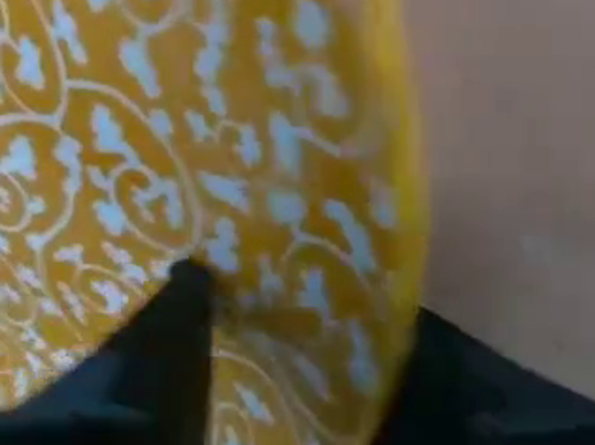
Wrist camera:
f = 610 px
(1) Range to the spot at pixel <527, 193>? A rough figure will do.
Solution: 8 cm
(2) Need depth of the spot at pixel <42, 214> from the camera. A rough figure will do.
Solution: 12 cm
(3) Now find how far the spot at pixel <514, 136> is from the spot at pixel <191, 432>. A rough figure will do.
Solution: 5 cm
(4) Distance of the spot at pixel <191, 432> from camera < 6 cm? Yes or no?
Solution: no
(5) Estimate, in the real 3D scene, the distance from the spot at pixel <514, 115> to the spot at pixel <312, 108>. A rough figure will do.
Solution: 2 cm
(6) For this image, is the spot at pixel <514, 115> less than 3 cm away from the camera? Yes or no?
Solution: no
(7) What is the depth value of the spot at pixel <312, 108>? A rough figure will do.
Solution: 8 cm
